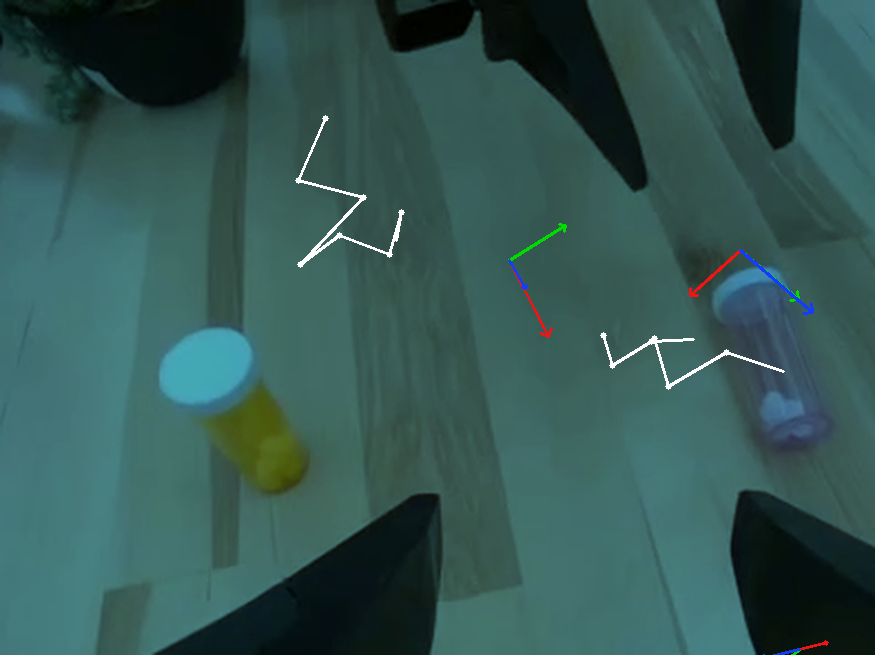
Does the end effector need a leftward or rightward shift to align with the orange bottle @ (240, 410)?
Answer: Left.
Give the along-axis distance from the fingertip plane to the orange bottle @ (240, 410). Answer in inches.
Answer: Roughly 3.8in.
